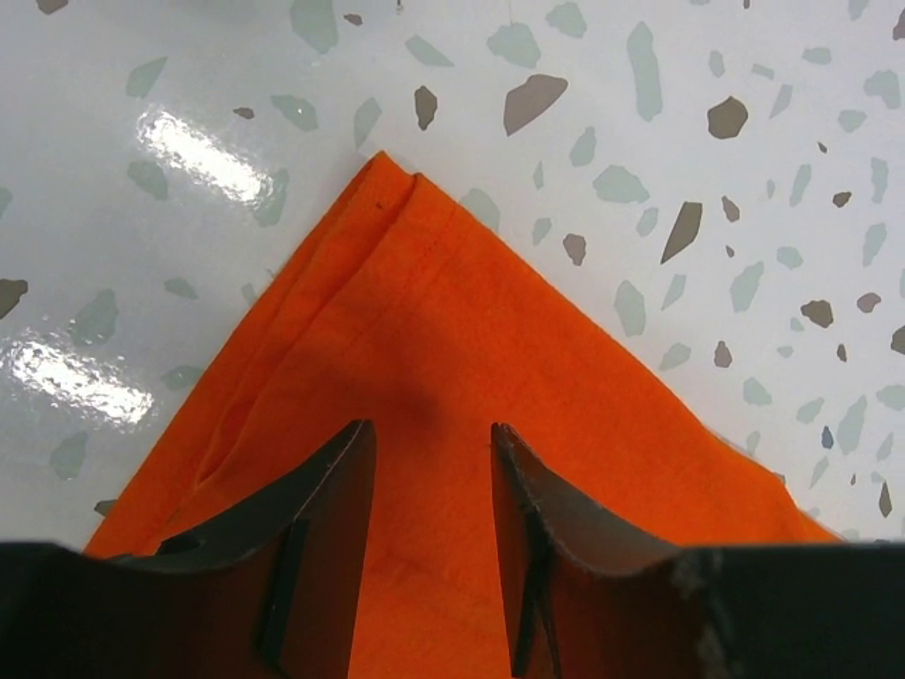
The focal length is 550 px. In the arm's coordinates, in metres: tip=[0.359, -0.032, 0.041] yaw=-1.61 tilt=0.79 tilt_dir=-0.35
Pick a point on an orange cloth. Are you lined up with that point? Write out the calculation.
Orange cloth: pixel (403, 318)
Going straight down, the gripper lands at: (410, 415)
Gap right in the picture ≈ -0.003 m
Gap up in the picture ≈ 0.030 m
Picture right, in the arm's axes = (cos(yaw), sin(yaw)) = (cos(-1.61), sin(-1.61)) = (-0.039, -0.999)
Picture up, in the arm's axes = (-sin(yaw), cos(yaw)) = (0.999, -0.039)
Move = gap right × picture right + gap up × picture up = -0.003 × (-0.039, -0.999) + 0.030 × (0.999, -0.039) = (0.030, 0.002) m
New position = tip + move = (0.359, -0.032) + (0.030, 0.002) = (0.389, -0.030) m
Distance to move = √(0.030² + 0.002²) = 0.030 m
Lined up (within 0.02 m)? 0.030 ≥ 0.02, so no
